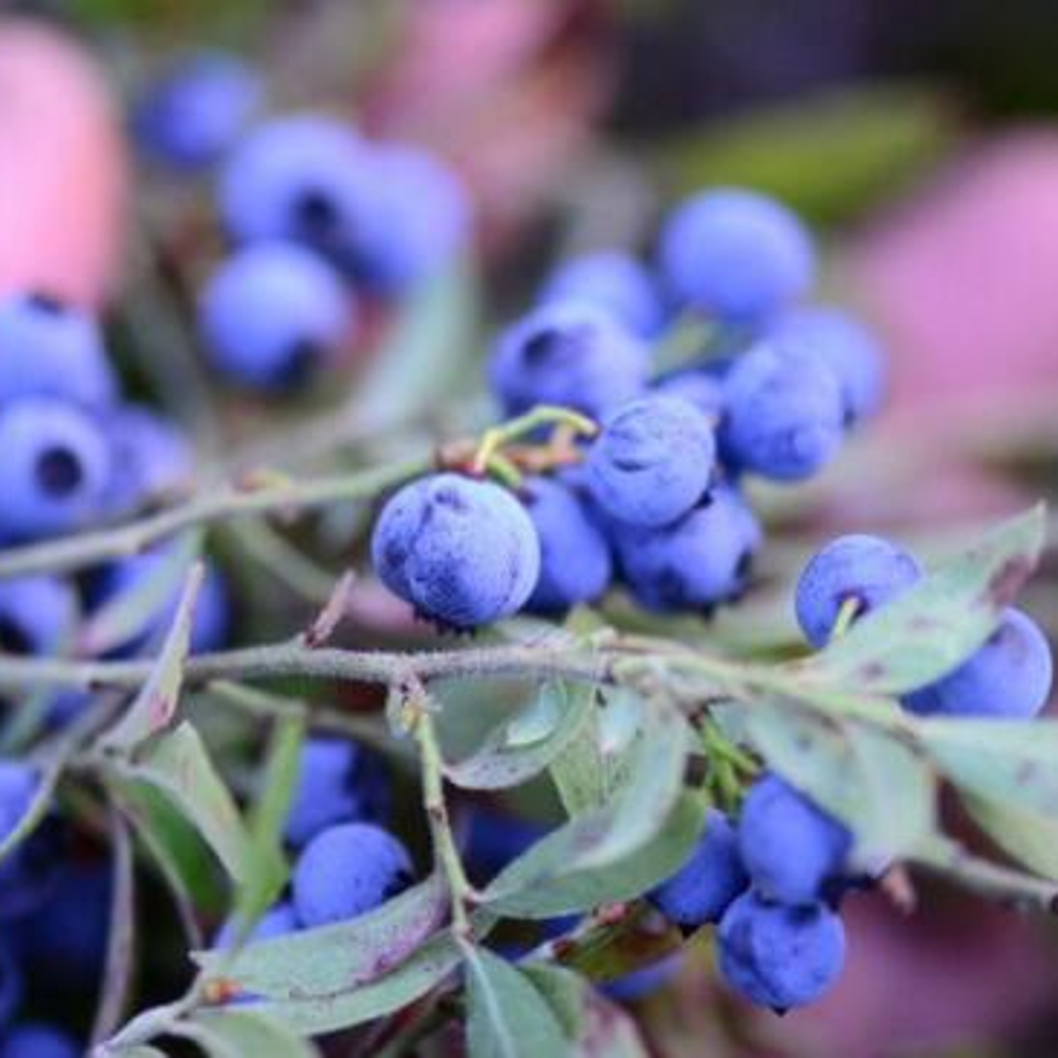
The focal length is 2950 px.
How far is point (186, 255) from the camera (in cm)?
20.8
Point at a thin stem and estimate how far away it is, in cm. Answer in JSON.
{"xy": [192, 513], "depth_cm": 14.9}
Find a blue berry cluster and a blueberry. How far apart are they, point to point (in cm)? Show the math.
Blue berry cluster: at (646, 429), depth ≈ 13.8 cm
Blueberry: at (458, 550), depth ≈ 13.3 cm
Difference in the image plane ≈ 1.1 cm
Depth difference = 13.8 - 13.3 = 0.5 cm
Distance = √(difference in the image plane² + depth difference²) = √(1.1² + 0.5²) = 1.2 cm
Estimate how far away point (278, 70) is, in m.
0.222
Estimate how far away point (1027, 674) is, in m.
0.127
